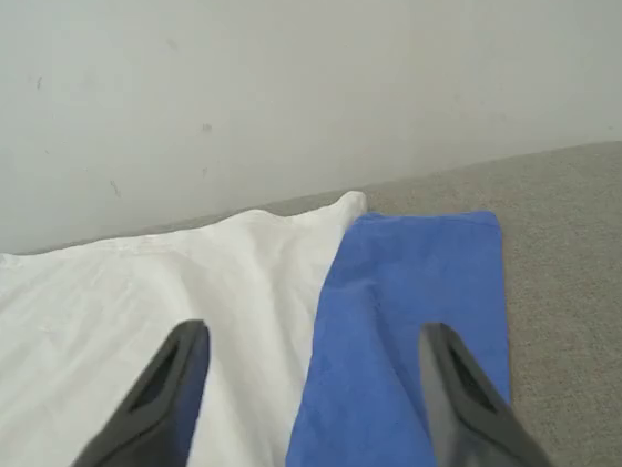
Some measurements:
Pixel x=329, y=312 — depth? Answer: Depth: 12.1 in.
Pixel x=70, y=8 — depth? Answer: Depth: 22.6 in.
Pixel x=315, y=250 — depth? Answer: Depth: 14.9 in.
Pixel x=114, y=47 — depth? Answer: Depth: 23.2 in.
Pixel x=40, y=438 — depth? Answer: Depth: 10.7 in.
